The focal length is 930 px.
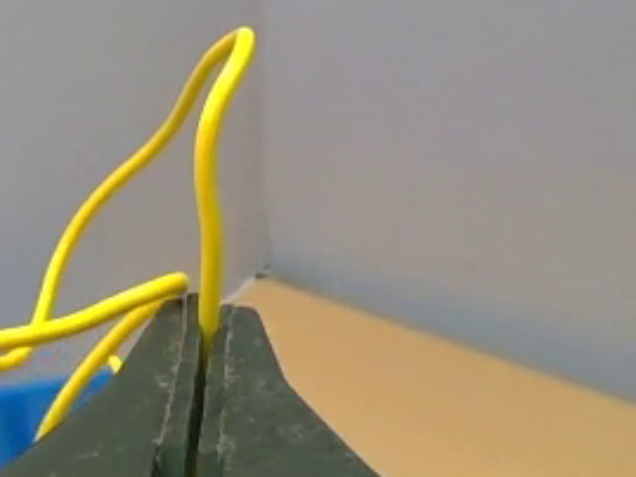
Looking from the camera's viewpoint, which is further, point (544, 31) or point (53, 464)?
point (544, 31)

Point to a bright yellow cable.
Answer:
[206,218]

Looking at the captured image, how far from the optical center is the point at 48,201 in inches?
31.31

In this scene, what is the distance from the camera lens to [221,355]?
11.5 centimetres

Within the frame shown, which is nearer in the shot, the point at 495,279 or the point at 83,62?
the point at 83,62

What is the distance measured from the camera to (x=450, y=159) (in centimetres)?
93.8

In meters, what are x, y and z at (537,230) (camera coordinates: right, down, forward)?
(0.212, -0.008, 0.918)

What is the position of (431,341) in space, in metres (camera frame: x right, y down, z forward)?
(0.121, 0.110, 1.013)

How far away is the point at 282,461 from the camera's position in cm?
8.3

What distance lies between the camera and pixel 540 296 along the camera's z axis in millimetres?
947

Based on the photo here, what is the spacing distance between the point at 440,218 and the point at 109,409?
35.05 inches

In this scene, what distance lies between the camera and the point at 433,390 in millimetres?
938

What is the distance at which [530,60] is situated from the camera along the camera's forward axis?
850 mm

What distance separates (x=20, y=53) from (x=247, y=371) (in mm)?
672

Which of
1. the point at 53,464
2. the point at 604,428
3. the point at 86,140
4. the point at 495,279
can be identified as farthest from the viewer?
the point at 495,279

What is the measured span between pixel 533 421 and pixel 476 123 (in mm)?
290

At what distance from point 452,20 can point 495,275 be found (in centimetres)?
26.5

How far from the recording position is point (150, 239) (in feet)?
3.06
